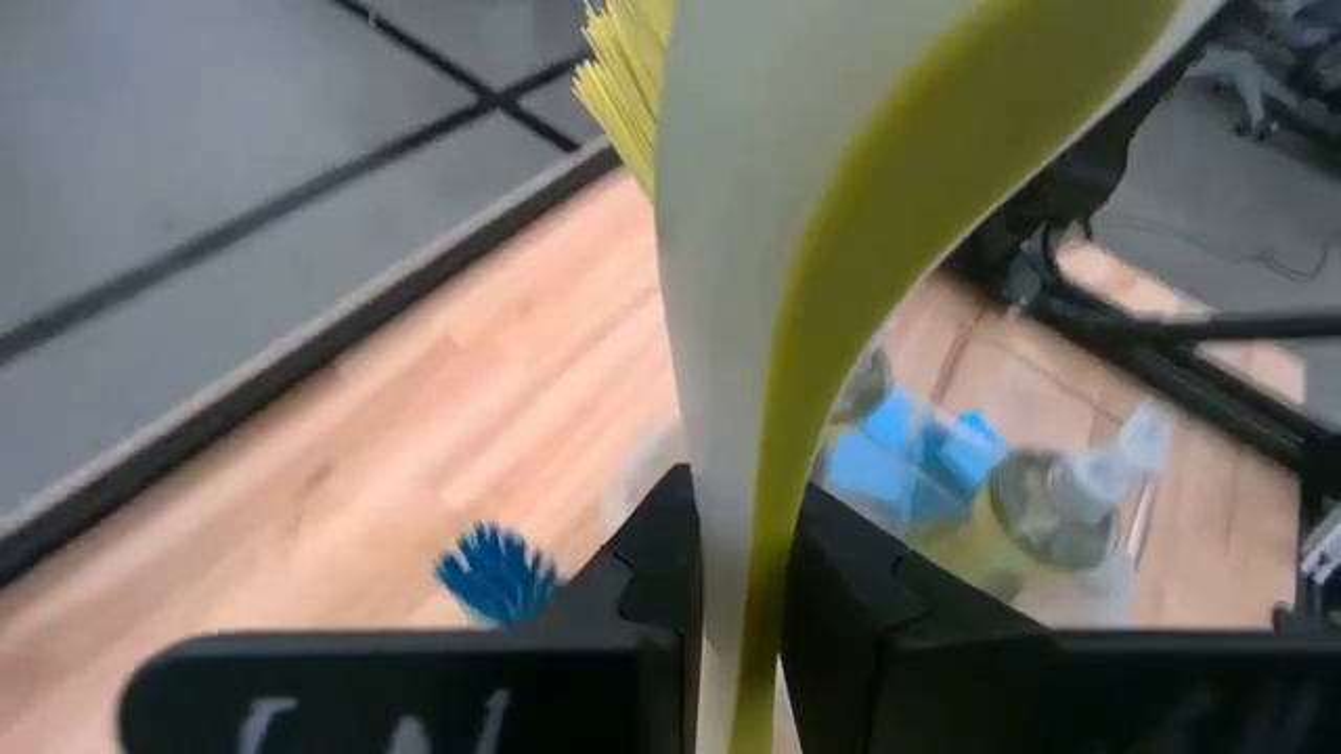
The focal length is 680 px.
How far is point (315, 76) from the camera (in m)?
2.022
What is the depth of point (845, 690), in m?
0.069
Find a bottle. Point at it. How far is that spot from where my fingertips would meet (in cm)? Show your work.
Where the fingertips would meet: at (739, 502), depth: about 11.0 cm
Bottle: at (1040, 533), depth: about 30.4 cm
Ahead = object depth - fingertip depth = 30.4 - 11.0 = 19.4 cm
Right of the fingertips: about 15.4 cm
Down from the fingertips: about 4.8 cm
Straight-line distance = sqrt(ahead^2 + right^2 + down^2) = sqrt(19.4^2 + 15.4^2 + 4.8^2) = 25.2 cm
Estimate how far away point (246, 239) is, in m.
1.618
